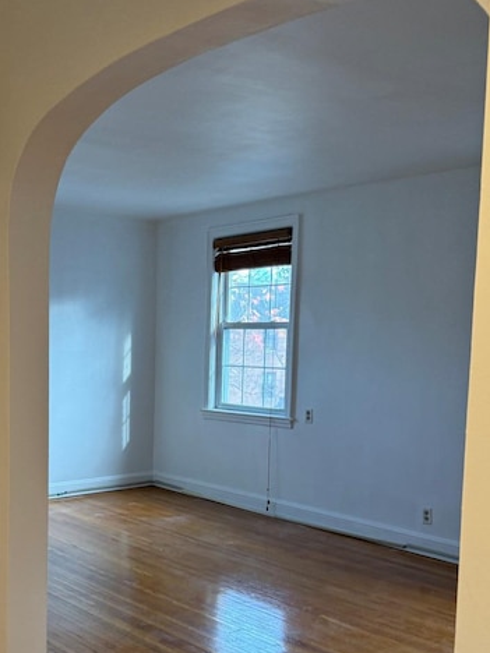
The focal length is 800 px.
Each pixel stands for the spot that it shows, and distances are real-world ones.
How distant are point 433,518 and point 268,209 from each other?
2774 mm

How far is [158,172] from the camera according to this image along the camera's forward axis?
17.7ft

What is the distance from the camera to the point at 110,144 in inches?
179

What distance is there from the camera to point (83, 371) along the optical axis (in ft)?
23.6

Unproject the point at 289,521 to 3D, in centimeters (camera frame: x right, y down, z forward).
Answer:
(36, 157, 639)

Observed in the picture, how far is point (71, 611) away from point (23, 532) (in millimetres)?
2122

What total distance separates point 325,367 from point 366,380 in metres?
0.39

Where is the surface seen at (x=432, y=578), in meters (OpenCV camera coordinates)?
(1.16, 1.57, 5.00)

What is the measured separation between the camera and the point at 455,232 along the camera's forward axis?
5.48 metres

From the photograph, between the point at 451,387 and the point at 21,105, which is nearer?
the point at 21,105

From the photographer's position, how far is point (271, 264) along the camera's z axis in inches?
262

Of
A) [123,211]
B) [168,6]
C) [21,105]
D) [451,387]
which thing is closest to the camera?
[168,6]

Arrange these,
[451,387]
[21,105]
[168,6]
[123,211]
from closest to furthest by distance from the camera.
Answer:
[168,6], [21,105], [451,387], [123,211]

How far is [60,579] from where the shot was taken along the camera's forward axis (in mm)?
4621

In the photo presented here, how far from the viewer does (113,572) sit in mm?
4811

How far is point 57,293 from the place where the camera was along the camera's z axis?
6953 mm

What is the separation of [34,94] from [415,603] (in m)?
3.58

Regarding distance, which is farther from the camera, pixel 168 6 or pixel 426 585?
pixel 426 585

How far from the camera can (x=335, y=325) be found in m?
6.18

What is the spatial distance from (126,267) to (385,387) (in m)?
2.88

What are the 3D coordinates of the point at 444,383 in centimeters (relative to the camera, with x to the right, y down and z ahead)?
(132, 39, 550)

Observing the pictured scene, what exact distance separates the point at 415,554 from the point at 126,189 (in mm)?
3325

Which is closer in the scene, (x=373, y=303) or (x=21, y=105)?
(x=21, y=105)
